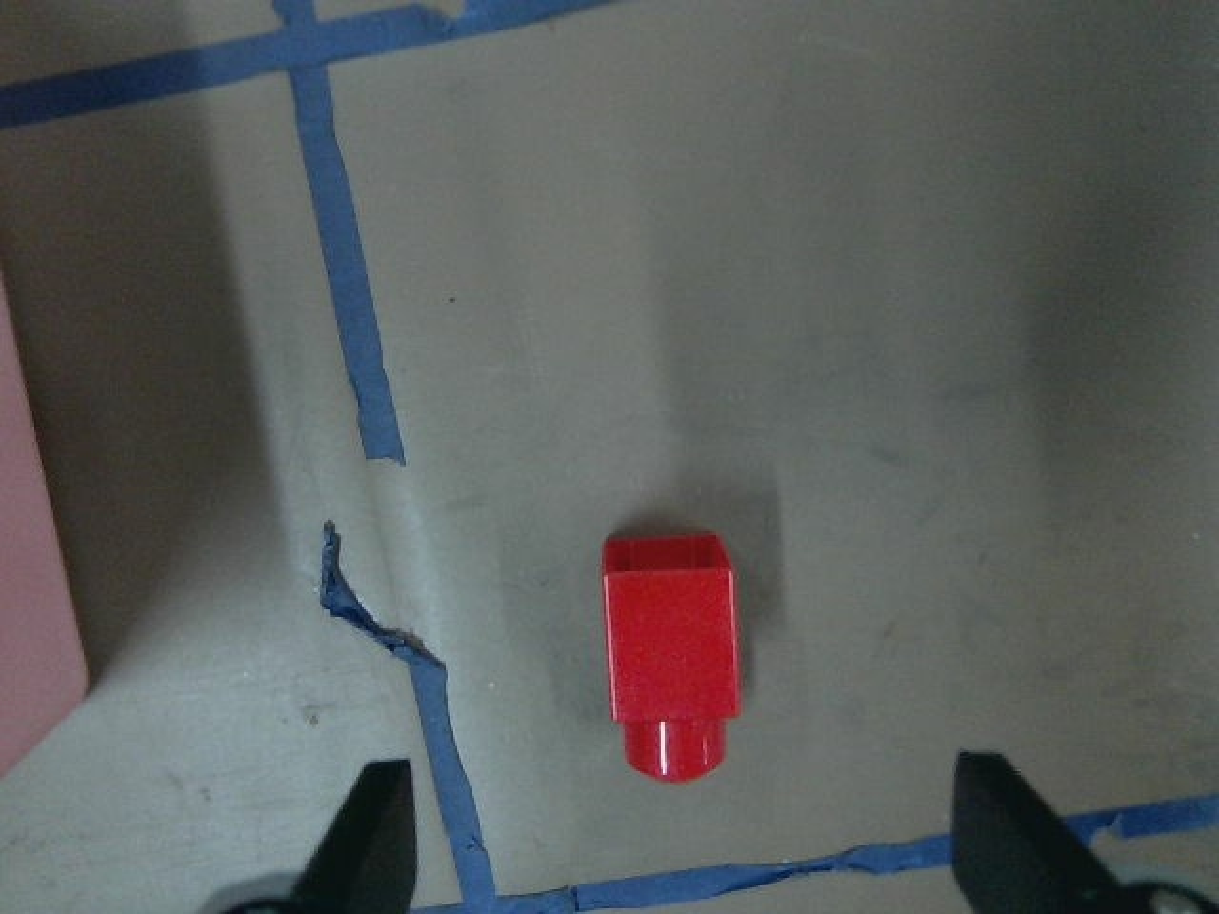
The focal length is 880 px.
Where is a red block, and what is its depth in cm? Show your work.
Location: (671, 598)
Opposite edges: (665, 538), (680, 779)
Size in the image = √((680 − 665)² + (779 − 538)²) = 241 px
Physical size ≈ 6.0 cm
Distance = focal length × physical size ÷ size in the image = 880 × 6.0 ÷ 241 = 21.9 cm
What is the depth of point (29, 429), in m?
0.23
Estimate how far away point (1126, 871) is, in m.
0.25
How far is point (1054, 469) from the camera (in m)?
0.23
